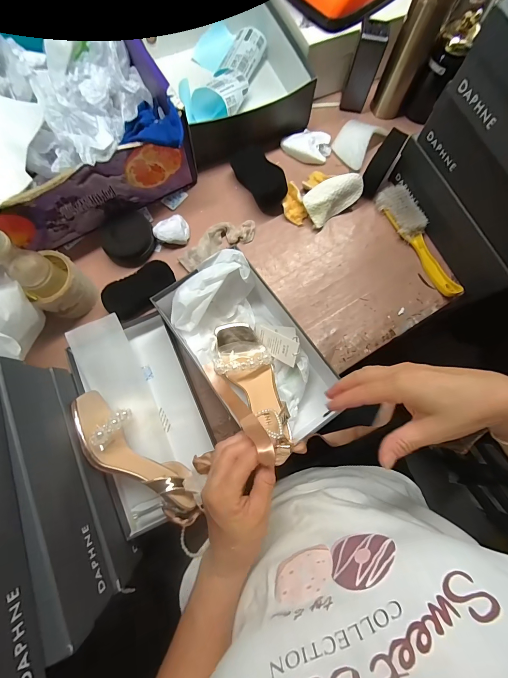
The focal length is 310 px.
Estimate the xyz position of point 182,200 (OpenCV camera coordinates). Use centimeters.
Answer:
(-14.0, -26.8, 59.4)

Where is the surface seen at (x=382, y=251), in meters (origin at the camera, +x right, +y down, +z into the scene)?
(0.242, -0.165, 0.576)

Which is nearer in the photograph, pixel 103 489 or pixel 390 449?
pixel 390 449

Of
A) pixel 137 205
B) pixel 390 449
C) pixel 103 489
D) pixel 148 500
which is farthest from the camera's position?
pixel 137 205

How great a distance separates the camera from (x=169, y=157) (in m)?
0.51

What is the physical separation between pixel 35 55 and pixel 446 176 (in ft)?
2.28

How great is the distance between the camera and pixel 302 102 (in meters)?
0.58

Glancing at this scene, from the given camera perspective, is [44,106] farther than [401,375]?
Yes

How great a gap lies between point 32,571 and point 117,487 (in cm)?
17.1

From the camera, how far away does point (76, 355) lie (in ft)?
1.61

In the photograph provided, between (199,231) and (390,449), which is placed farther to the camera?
(199,231)

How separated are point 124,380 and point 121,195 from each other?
0.32m

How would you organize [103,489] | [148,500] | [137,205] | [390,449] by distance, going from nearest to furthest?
1. [390,449]
2. [103,489]
3. [148,500]
4. [137,205]

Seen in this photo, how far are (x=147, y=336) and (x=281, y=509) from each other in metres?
0.34

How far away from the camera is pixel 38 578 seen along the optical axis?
0.29 meters

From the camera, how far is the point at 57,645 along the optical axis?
10.85 inches

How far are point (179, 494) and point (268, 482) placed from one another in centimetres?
17.3

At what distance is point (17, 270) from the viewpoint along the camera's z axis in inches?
17.15

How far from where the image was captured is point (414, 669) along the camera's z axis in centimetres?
16.9

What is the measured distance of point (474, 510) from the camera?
1.07m

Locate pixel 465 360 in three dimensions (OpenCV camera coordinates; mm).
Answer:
(712, 73, 1031)

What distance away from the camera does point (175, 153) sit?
51.6cm

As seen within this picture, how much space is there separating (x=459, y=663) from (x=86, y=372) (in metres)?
0.52
